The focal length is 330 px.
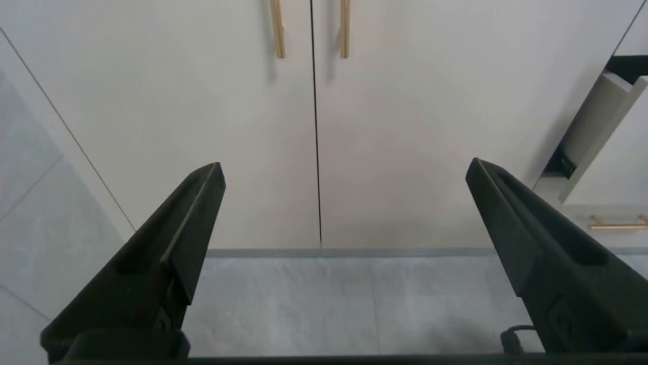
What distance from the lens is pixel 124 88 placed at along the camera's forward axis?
0.436 meters

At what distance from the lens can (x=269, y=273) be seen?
0.755 m

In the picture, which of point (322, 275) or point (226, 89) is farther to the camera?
point (322, 275)

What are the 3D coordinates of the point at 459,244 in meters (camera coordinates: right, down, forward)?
(0.285, 0.120, 0.681)

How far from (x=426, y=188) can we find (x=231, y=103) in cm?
34.4

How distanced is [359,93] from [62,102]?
0.413 metres

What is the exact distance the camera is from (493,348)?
0.657m

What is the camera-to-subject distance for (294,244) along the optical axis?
687 mm

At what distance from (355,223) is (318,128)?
0.749 feet

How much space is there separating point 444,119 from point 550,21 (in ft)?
0.527

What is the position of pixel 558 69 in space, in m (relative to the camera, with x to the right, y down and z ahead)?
(0.308, -0.153, 0.422)

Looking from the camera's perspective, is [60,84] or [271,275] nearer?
[60,84]

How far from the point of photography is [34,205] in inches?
19.20

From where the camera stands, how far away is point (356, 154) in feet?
1.682

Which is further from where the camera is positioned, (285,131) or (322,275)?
(322,275)

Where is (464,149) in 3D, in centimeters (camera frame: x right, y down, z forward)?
(22.1, -5.8, 50.9)

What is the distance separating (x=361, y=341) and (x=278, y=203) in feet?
1.077

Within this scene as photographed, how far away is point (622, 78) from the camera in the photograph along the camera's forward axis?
44.8 cm

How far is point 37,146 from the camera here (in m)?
0.492

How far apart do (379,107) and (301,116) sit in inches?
4.29

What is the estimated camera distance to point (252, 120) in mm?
469
